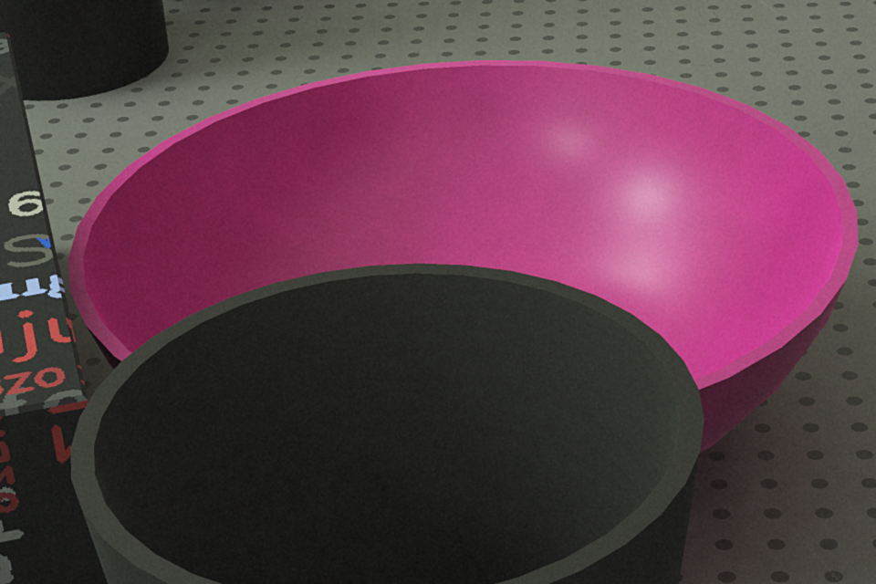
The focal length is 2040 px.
Out of the spot at (495, 579) and the spot at (758, 270), closest to the camera is the spot at (495, 579).
From where the picture was taken, the spot at (96, 47) is about 58.9 centimeters away.
Of the spot at (623, 342) and the spot at (559, 172), the camera is farther from the spot at (559, 172).
The straight-line distance between the spot at (758, 270) and the spot at (641, 148) is 4.9 centimeters.
In camera coordinates, the spot at (641, 148) has a depth of 47.0 centimeters.
The spot at (398, 335) lies at roughly 30.2 centimeters from the camera.
The real-world distance between the spot at (623, 342) and the spot at (96, 47) is approximately 34.0 centimeters.
